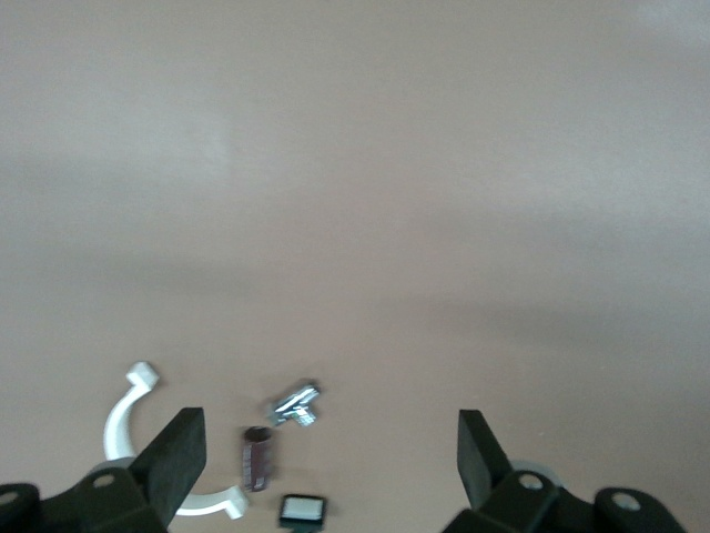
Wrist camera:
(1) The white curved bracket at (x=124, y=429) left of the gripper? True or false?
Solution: True
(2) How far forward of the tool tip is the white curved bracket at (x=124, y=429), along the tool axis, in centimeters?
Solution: Approximately 29.4 cm
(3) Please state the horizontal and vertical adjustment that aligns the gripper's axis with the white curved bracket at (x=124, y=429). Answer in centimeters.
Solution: Left: 24.7 cm, down: 13.8 cm
